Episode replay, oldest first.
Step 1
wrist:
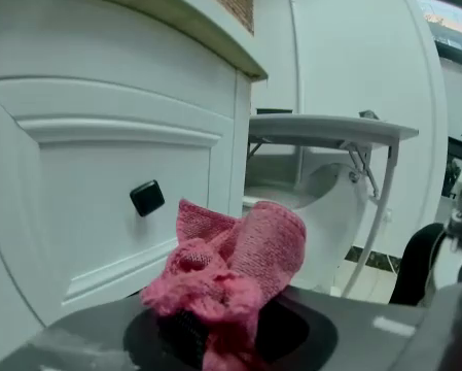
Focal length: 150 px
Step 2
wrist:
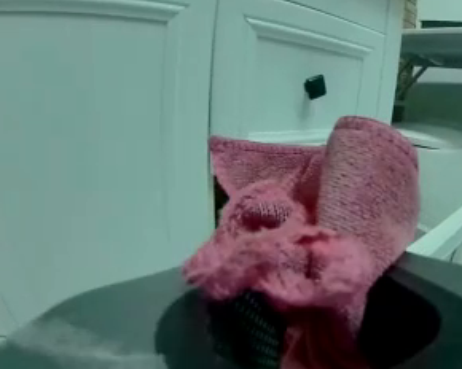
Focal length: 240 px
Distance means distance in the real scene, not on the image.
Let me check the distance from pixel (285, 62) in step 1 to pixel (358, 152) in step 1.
around 96.4 centimetres
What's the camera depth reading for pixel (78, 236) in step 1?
around 9.5 centimetres
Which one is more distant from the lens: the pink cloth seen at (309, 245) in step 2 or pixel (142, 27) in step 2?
pixel (142, 27) in step 2
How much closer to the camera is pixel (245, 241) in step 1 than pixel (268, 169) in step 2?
3.7 centimetres
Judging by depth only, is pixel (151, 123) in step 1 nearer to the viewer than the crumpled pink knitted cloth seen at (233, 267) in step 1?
no
